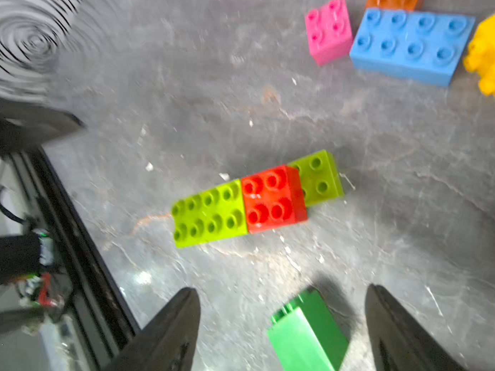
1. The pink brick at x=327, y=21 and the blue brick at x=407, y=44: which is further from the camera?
pink brick
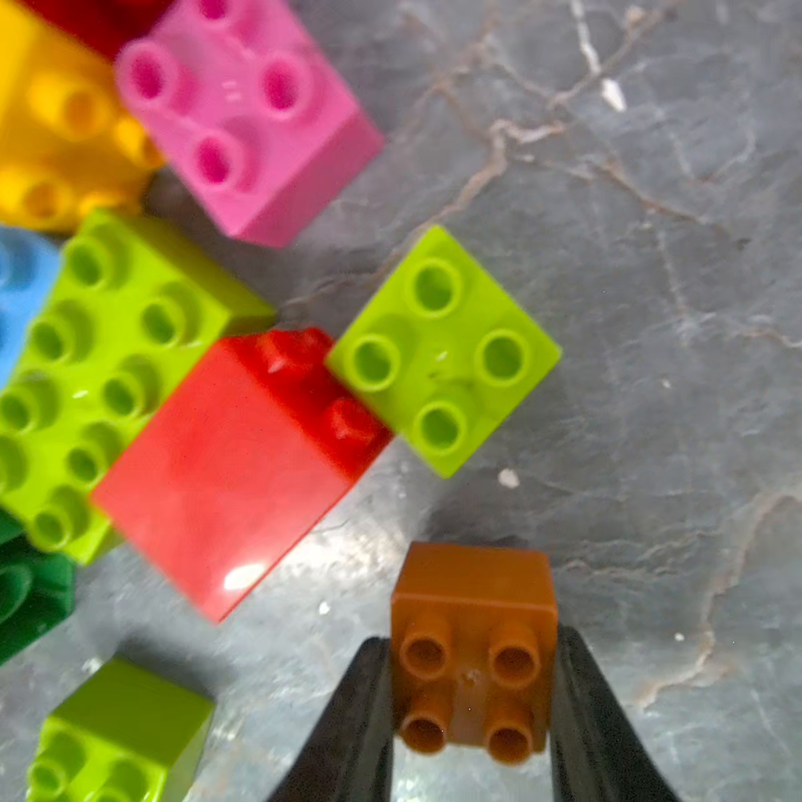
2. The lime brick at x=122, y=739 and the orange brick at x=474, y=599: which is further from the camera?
lime brick
